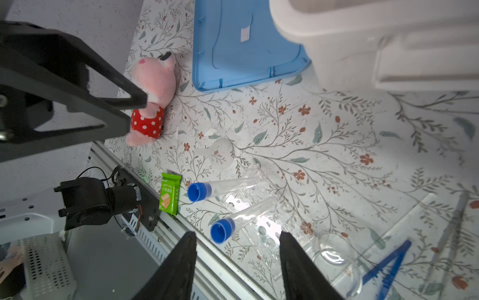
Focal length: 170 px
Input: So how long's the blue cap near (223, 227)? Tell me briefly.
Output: Roughly 2.1 centimeters at its longest.
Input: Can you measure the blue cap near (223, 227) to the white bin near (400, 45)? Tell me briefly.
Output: It's about 16.7 centimeters.
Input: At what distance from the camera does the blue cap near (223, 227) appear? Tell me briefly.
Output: The depth is 13.3 centimeters.
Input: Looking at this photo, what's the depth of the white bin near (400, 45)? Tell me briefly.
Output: The camera is 10.4 centimeters from the white bin near (400, 45).
